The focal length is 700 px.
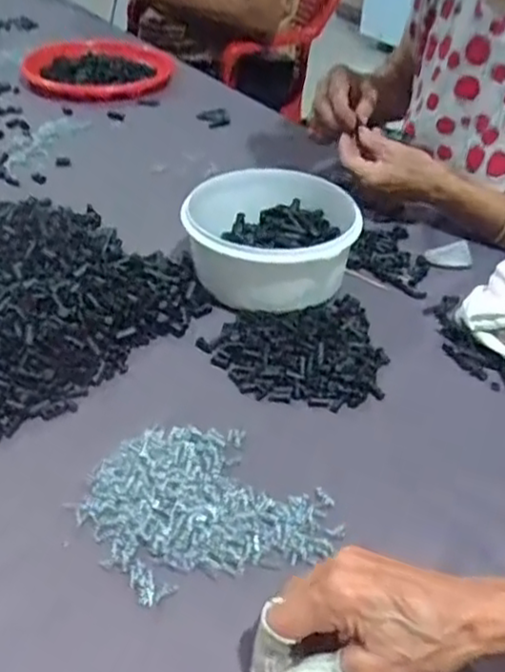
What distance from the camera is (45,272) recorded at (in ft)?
2.093

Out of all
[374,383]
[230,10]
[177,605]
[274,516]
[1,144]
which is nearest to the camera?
[177,605]

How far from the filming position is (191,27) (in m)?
1.372

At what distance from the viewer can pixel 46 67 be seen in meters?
1.078

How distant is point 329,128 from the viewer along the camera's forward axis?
786mm

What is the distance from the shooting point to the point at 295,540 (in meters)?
0.453

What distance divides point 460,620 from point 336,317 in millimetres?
335

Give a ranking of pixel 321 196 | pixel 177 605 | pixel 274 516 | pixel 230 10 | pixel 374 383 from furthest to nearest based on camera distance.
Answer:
pixel 230 10 → pixel 321 196 → pixel 374 383 → pixel 274 516 → pixel 177 605

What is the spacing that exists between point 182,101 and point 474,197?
47.3 centimetres

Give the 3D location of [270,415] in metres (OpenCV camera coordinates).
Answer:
(0.014, 0.063, 0.552)

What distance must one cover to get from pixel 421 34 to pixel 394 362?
1.595ft

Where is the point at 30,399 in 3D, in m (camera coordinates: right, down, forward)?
(-0.169, 0.048, 0.535)

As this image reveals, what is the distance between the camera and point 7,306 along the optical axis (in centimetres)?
58.3

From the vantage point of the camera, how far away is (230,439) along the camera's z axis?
0.522 metres

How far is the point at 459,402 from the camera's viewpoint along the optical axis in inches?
22.35

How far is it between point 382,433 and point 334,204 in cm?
25.1

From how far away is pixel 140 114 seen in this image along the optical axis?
101.8 centimetres

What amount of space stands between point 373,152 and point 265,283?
246 millimetres

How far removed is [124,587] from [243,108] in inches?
28.69

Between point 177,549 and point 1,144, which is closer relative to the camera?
point 177,549

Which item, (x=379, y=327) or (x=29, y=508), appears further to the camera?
(x=379, y=327)

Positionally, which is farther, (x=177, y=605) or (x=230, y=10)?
(x=230, y=10)

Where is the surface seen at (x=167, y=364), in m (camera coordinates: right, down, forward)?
(-0.072, 0.024, 0.589)
